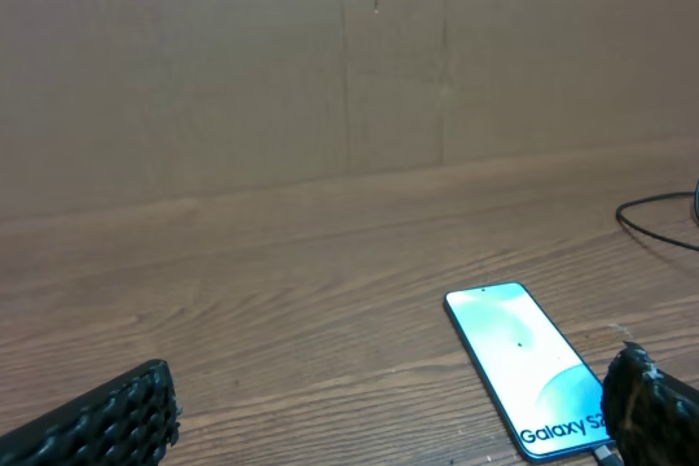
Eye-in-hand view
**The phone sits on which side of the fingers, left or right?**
Right.

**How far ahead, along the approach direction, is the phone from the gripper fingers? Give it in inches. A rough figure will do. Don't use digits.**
Six inches.

